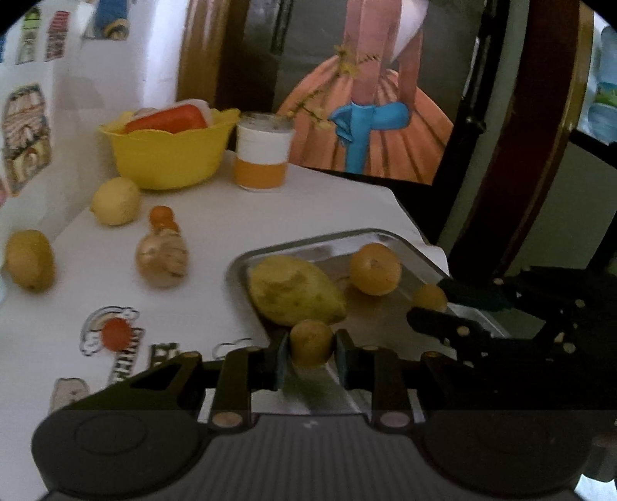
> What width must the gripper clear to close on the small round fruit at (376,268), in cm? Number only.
4.6
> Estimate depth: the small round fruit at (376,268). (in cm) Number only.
24.1
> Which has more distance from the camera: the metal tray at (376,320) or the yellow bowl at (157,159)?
yellow bowl
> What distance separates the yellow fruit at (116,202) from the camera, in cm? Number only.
25.5
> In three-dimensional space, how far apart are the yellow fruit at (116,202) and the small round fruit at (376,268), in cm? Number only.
27.9
